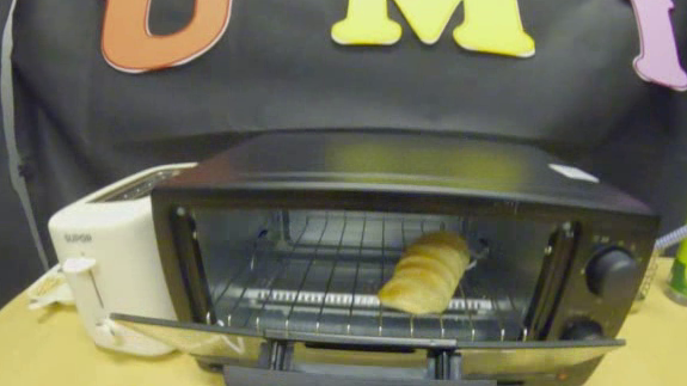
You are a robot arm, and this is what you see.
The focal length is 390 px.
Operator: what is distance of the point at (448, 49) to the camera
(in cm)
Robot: 59.6 cm
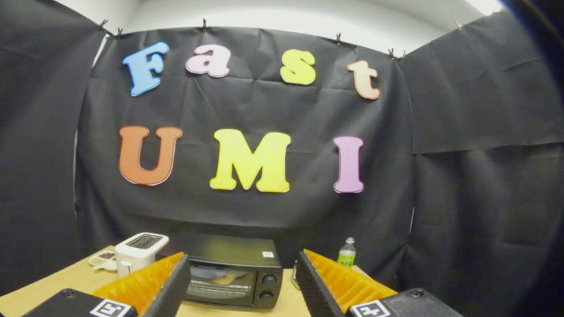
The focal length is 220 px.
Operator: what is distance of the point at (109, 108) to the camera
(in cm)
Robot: 83.3 cm
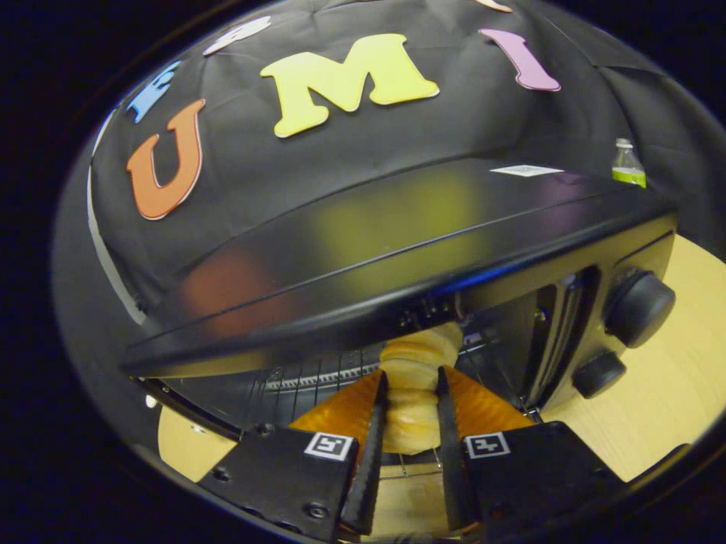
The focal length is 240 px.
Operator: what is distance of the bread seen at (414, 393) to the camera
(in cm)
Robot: 11.3 cm
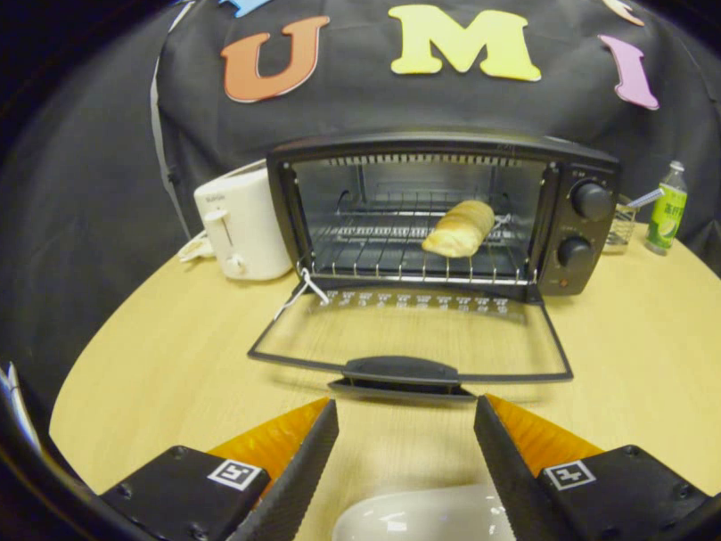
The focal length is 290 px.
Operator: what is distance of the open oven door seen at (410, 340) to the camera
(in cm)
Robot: 25.1 cm
